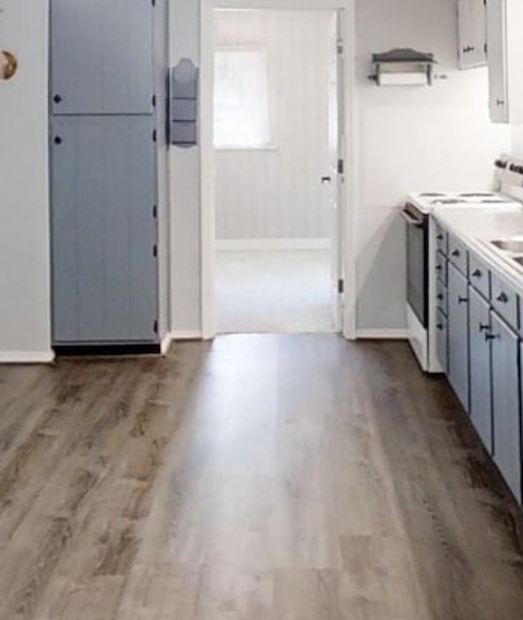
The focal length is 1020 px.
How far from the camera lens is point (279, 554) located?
10.7 ft

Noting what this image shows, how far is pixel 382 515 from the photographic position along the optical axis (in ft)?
11.6

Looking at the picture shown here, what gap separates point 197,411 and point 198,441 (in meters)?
0.45

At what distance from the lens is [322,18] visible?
9.97 m

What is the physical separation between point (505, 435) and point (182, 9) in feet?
12.4

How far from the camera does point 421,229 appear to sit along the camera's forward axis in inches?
211

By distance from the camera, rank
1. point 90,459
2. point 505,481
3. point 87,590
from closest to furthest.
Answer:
point 87,590
point 505,481
point 90,459

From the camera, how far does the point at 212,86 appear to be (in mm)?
6159

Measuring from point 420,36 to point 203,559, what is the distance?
4.00 meters

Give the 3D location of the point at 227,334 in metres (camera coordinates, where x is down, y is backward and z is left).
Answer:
(0.16, -6.56, 0.22)

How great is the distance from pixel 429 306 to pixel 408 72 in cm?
160

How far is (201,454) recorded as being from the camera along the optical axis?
168 inches

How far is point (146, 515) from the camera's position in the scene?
360cm

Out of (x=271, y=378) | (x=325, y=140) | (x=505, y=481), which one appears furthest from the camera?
(x=325, y=140)

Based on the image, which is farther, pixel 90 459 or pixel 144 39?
pixel 144 39

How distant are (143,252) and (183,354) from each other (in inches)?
25.6

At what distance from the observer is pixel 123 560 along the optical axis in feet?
10.6

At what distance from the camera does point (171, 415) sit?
190 inches

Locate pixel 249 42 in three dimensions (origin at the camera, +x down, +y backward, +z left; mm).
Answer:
(-2683, -10113, 121)

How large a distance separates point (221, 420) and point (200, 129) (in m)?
2.20

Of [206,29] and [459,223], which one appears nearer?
[459,223]

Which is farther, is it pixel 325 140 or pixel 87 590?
pixel 325 140

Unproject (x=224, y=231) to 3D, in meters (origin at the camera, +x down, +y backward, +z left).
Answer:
(-0.80, -10.34, 0.38)
